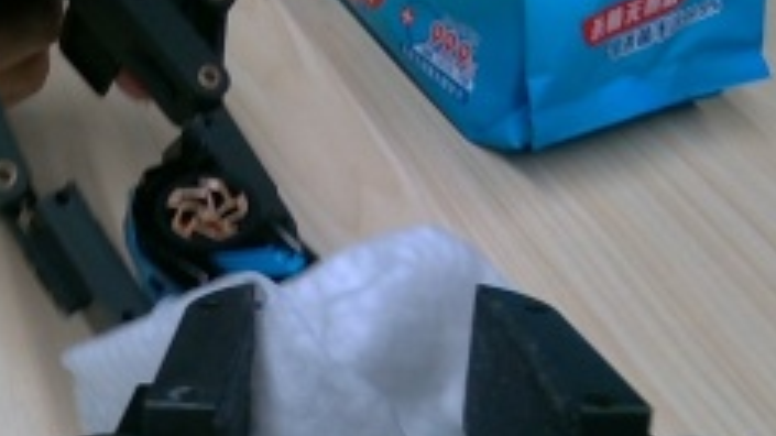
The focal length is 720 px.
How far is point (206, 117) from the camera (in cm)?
16.0
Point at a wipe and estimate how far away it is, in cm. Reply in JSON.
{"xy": [563, 8], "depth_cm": 22.3}
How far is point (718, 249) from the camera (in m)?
0.240
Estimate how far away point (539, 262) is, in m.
0.231
